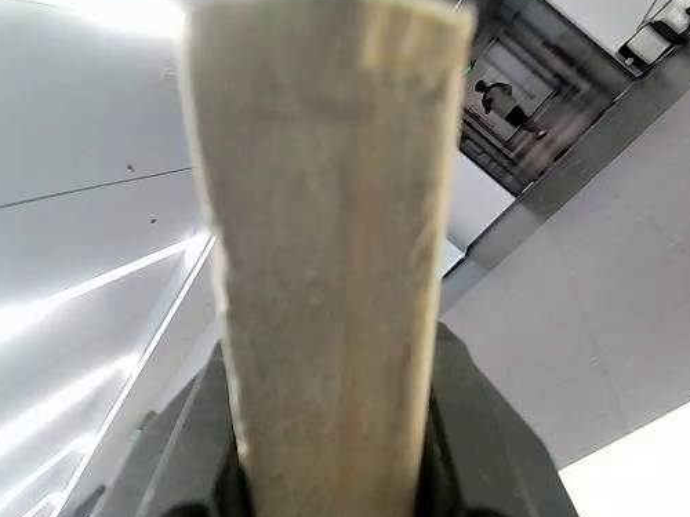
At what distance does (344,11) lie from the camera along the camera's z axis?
4.3 cm

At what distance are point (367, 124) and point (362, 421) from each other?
0.125 feet

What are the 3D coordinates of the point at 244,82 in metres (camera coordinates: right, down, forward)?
(-0.011, -0.019, 0.046)

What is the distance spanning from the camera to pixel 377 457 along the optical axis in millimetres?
57

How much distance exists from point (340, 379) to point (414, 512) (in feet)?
0.082

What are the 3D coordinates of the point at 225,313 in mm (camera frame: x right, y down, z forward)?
(-15, 7, 54)

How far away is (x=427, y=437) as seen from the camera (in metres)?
0.060

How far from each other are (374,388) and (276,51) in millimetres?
42

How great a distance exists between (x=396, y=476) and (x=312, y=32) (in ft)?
0.186

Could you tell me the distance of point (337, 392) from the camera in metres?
0.055

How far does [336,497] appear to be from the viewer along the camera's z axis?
58 mm

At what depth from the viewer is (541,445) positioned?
0.059m

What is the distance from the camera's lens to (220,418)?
2.41 inches

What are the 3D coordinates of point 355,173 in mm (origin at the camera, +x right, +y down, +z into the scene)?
(1, -10, 48)

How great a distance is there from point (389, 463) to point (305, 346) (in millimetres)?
21

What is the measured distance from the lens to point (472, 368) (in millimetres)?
71

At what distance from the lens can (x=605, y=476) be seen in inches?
13.48
